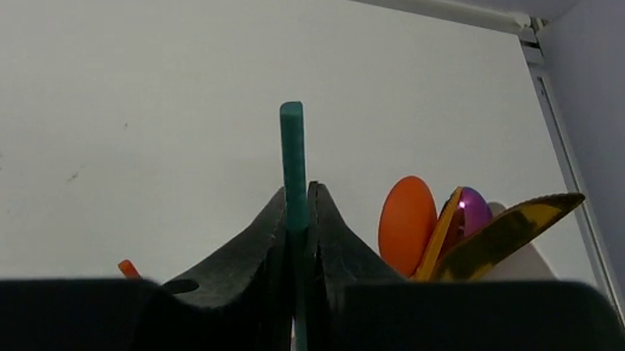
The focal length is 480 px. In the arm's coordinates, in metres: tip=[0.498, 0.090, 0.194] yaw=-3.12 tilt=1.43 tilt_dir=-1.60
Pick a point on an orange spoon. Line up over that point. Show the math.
Orange spoon: at (407, 222)
Spot straight below the gripper: (217, 303)
Gap right in the image ≈ 0.050 m
Gap up in the image ≈ 0.006 m
Image right, in the arm's axes = (cos(yaw), sin(yaw)) = (cos(-3.12), sin(-3.12)) = (-1.000, -0.022)
Image up, in the arm's axes = (-sin(yaw), cos(yaw)) = (0.022, -1.000)
Move = gap right × image right + gap up × image up = 0.050 × (-1.000, -0.022) + 0.006 × (0.022, -1.000) = (-0.050, -0.007) m
New position = tip + move = (0.498, 0.090) + (-0.050, -0.007) = (0.448, 0.083) m
Distance to move = √((-0.050)² + (-0.007)²) = 0.050 m
Already lined up (within 0.02 m)? 0.050 ≥ 0.02, so no
